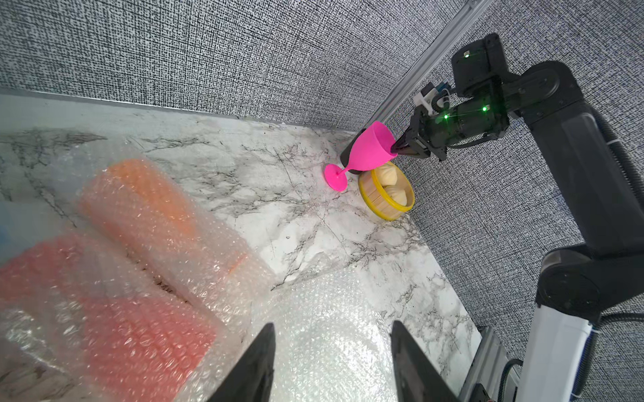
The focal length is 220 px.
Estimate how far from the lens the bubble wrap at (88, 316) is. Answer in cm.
Roughly 18.5 centimetres from the viewpoint.
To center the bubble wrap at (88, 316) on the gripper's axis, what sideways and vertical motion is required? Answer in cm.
It's 19.9 centimetres to the left and 7.2 centimetres down.
